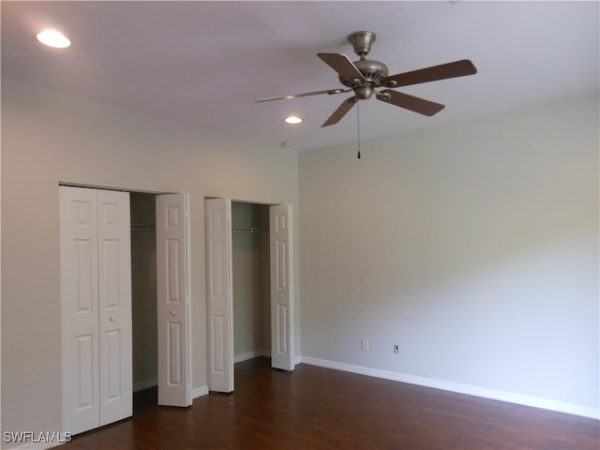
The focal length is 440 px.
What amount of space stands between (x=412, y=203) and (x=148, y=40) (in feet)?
11.0

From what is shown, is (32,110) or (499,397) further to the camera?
(499,397)

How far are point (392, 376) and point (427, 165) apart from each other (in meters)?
2.47

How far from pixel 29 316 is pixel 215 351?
6.33 ft

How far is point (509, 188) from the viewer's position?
4379mm

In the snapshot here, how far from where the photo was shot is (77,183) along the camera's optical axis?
3.68 metres

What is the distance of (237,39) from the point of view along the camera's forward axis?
2693 millimetres

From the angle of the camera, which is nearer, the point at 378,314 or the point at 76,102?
the point at 76,102

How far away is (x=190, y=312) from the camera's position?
4.52 meters

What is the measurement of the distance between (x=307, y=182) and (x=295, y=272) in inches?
48.5

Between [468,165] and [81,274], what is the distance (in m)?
3.89

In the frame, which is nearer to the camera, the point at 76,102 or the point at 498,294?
the point at 76,102

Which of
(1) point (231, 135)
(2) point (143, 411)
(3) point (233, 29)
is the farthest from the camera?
(1) point (231, 135)

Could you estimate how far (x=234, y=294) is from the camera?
19.8 feet

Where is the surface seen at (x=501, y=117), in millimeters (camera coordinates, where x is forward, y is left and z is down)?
(4426, -2030, -1083)

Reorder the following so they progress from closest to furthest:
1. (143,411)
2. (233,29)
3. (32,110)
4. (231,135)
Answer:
1. (233,29)
2. (32,110)
3. (143,411)
4. (231,135)

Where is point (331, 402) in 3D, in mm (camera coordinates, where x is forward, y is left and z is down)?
(4375, -313, 1772)

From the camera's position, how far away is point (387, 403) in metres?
4.33

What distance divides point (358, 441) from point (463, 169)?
114 inches

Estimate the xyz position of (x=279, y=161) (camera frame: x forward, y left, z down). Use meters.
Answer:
(5.76, 0.26, -0.83)

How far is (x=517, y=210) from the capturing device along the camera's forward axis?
4332 millimetres

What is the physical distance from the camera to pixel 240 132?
495cm

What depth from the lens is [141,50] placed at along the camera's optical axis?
9.21ft
